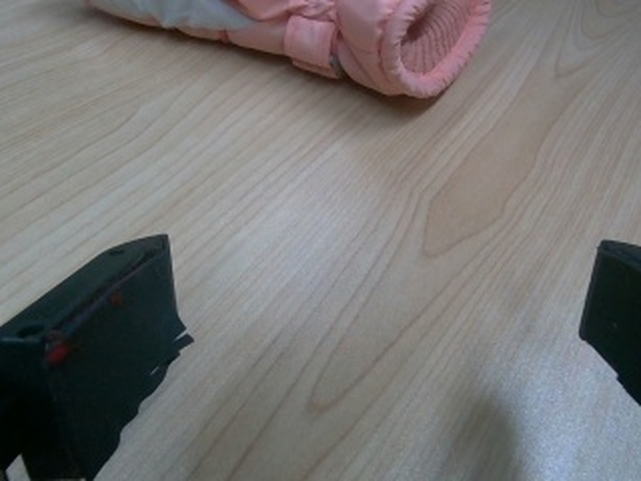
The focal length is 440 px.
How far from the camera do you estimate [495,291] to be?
0.420 feet

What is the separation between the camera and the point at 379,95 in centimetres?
18.7

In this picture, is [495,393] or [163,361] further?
[495,393]

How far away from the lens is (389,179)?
0.157 m

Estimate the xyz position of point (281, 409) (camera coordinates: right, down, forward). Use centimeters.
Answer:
(-1.0, 4.2, 10.8)

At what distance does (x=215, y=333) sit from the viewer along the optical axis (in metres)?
0.121

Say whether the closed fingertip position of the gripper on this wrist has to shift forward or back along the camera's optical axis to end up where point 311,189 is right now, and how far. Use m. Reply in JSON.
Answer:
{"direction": "forward", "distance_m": 0.041}

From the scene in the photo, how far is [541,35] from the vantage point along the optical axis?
0.221 metres

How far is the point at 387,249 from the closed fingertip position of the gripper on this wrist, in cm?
2.6

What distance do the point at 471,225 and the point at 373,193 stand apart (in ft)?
0.115

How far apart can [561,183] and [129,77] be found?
0.185 meters

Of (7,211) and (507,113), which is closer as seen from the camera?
(7,211)

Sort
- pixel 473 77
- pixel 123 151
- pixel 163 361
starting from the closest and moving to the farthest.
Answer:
pixel 163 361, pixel 123 151, pixel 473 77

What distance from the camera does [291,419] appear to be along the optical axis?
4.20 inches

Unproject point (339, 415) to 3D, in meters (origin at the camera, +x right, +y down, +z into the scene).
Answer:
(0.005, 0.043, 0.107)

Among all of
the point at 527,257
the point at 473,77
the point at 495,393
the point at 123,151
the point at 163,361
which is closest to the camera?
the point at 163,361

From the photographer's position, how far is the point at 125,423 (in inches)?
2.95

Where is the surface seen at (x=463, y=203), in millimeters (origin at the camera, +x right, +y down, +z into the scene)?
(50, -13, 149)

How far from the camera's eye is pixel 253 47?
0.651ft

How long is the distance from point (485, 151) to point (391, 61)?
50 millimetres

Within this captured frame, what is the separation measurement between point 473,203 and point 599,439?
0.259 ft

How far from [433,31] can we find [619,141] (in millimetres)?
88

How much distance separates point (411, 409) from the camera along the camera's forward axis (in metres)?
0.108

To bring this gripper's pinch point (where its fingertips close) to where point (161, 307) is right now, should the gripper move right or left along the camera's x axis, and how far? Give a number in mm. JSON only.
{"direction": "left", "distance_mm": 45}

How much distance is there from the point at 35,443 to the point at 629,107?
9.09 inches

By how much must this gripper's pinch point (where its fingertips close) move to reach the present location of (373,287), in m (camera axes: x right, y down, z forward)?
(0.002, 0.006, 0.016)
